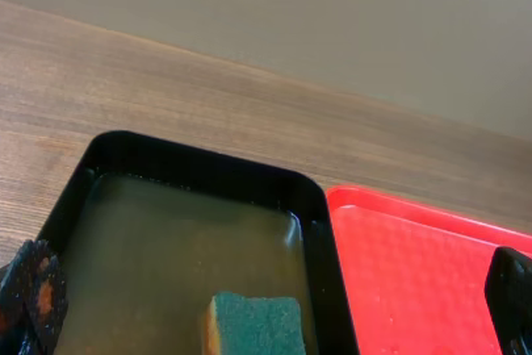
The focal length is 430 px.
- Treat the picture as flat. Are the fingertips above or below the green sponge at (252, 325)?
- Above
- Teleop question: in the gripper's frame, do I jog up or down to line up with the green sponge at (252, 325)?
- Down
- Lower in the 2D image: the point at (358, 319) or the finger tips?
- The point at (358, 319)
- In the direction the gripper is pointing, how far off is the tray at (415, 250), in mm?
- ~225 millimeters
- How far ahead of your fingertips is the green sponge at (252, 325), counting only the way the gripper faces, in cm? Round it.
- ~9 centimeters
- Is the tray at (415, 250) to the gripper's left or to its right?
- Right
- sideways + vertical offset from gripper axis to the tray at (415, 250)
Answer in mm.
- Right: 127 millimeters, down: 204 millimeters
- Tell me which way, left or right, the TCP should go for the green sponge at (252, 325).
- Left
